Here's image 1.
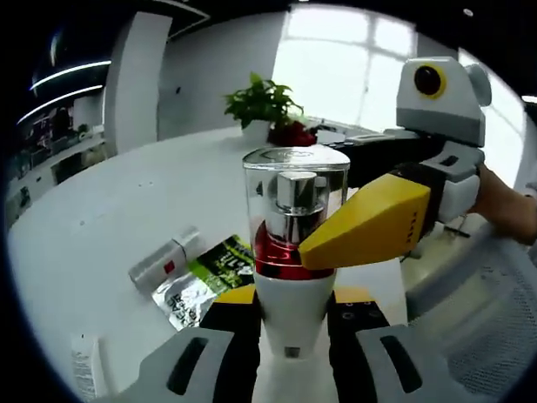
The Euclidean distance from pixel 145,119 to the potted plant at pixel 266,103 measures 224.9 centimetres.
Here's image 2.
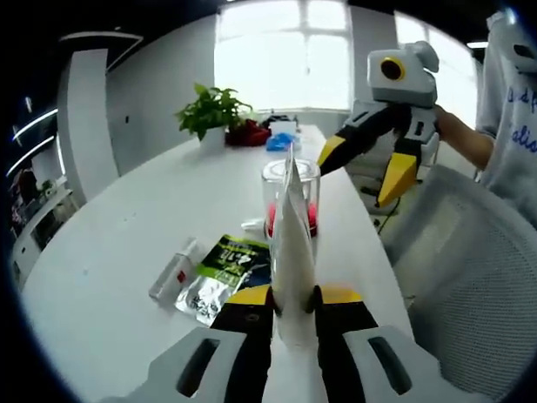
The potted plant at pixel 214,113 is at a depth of 75.3 centimetres.
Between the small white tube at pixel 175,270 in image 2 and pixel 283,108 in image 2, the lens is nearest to the small white tube at pixel 175,270 in image 2.
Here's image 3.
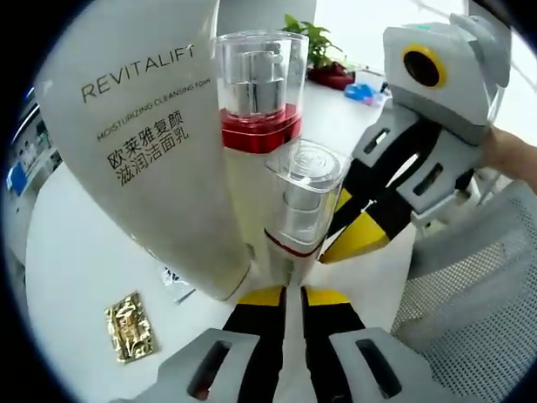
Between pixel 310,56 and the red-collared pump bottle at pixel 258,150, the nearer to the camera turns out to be the red-collared pump bottle at pixel 258,150.
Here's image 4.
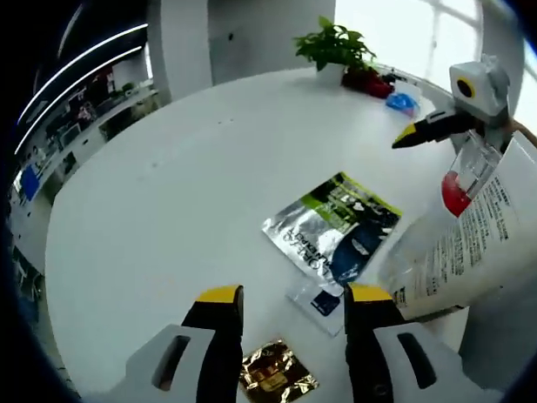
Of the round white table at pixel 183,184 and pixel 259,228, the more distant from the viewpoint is the round white table at pixel 183,184.
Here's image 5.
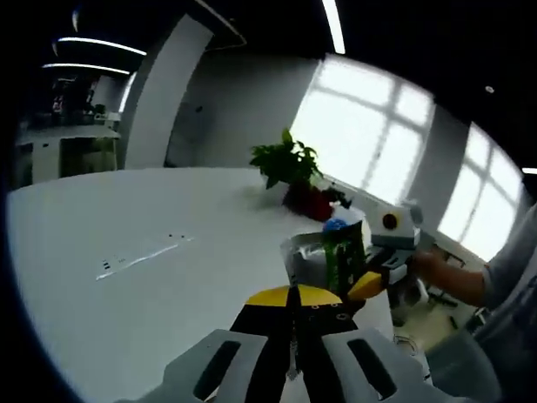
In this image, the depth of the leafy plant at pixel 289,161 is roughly 90.5 centimetres.
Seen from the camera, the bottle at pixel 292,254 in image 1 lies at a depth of 6.7 centimetres.
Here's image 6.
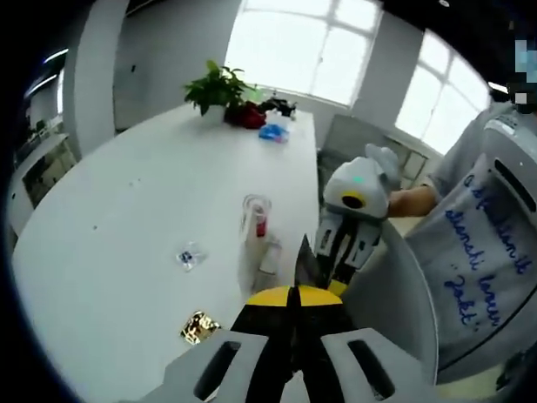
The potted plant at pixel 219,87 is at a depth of 82.1 centimetres.
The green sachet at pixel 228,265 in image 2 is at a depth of 25.5 centimetres.
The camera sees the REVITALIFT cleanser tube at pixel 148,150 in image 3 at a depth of 3.8 centimetres.
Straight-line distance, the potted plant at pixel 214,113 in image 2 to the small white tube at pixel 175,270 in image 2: 73.4 centimetres.
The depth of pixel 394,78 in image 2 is 12.1 centimetres.
